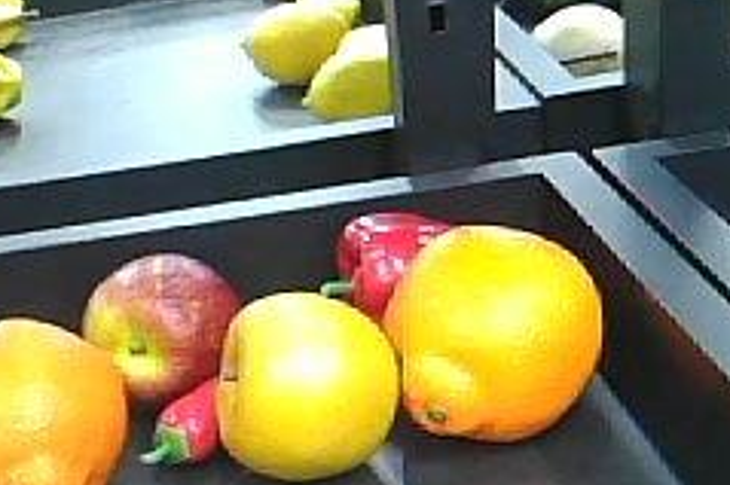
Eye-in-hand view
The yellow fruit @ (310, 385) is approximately 3.0 in in width.
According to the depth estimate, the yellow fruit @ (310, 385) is 25.0 in from the camera.
